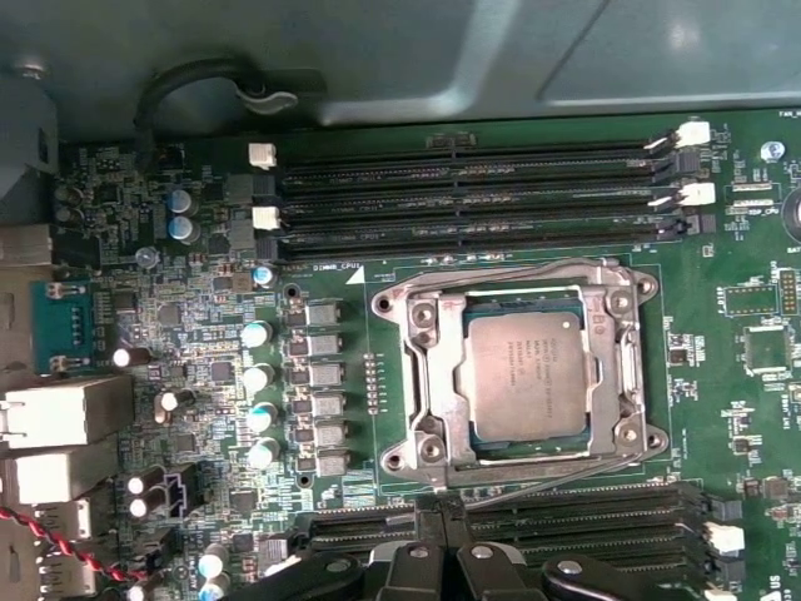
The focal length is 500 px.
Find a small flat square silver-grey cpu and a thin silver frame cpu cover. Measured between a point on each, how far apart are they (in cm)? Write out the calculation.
Small flat square silver-grey cpu: pixel (527, 374), depth ≈ 16.9 cm
Thin silver frame cpu cover: pixel (623, 374), depth ≈ 17.3 cm
Offset across the image ≈ 3.5 cm
Depth offset = 17.3 − 16.9 = 0.4 cm
Straight-line distance = √(offset across the image² + depth offset²) = √(3.5² + 0.4²) = 3.5 cm
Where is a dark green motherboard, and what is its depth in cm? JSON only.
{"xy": [751, 413], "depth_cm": 18.0}
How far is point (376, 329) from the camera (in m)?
0.17
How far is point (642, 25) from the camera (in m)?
0.12
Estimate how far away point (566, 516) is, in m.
0.17
